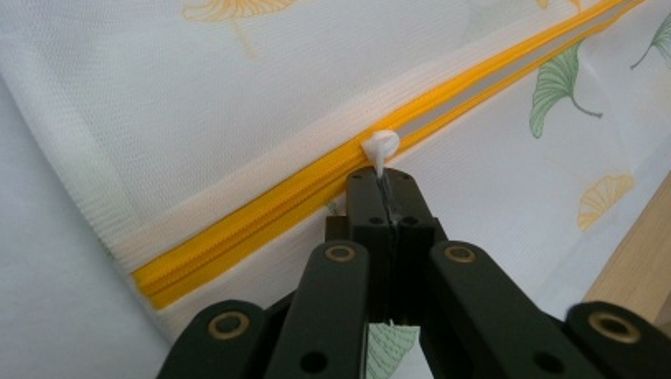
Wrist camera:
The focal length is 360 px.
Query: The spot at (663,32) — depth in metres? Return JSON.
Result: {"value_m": 0.239}
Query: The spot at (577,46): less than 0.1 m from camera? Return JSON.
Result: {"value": false}
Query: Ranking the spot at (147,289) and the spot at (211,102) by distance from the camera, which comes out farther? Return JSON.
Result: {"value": "spot at (211,102)"}
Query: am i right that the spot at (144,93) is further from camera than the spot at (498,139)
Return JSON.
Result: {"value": false}
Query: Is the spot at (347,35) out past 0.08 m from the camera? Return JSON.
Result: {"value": true}
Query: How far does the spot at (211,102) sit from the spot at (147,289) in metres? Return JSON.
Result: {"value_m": 0.059}
